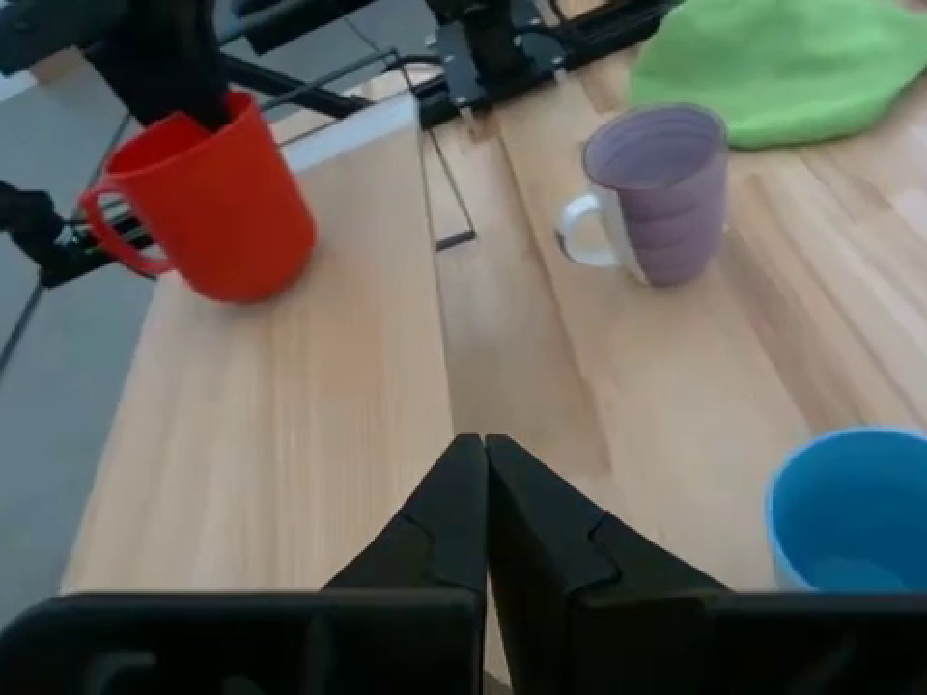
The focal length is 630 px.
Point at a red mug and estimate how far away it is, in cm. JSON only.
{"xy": [207, 184], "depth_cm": 30.5}
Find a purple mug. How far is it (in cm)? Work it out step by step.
Position in the image: (657, 151)
Opposite edges: (627, 269), (679, 105)
Apparent size = sqrt((679 - 627)^2 + (269 - 105)^2) = 172 px
Actual size: about 11.1 cm
Distance = focal length * actual size / apparent size = 630 * 11.1 / 172 = 40.7 cm
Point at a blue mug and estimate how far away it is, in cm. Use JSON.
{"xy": [897, 518], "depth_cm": 26.1}
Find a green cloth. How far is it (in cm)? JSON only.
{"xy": [798, 66], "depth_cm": 52.5}
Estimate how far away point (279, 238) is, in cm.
34.3
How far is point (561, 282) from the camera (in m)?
0.482
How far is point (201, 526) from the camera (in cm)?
27.8
